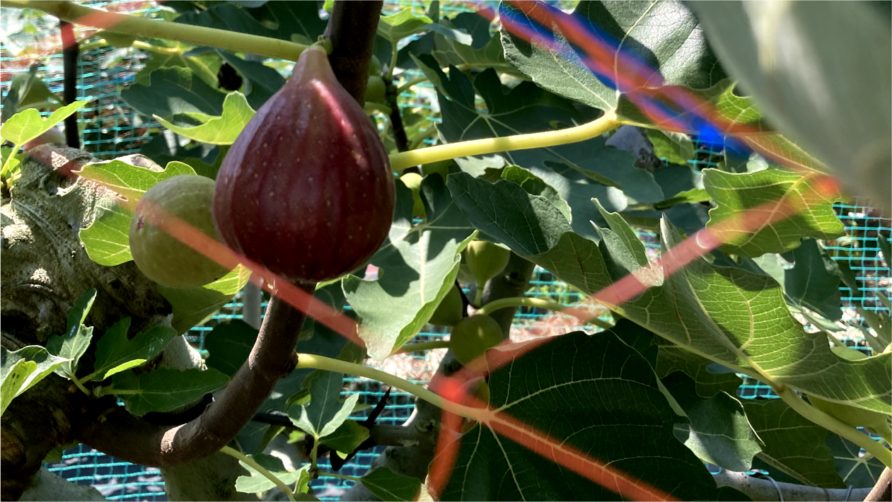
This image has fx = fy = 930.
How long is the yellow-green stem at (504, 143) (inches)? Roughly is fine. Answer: 3 inches.
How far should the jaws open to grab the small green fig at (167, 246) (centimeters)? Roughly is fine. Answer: 3 centimeters.
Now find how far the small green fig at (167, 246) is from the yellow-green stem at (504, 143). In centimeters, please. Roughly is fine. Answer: 12 centimeters.
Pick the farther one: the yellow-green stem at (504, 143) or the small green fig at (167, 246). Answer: The yellow-green stem.
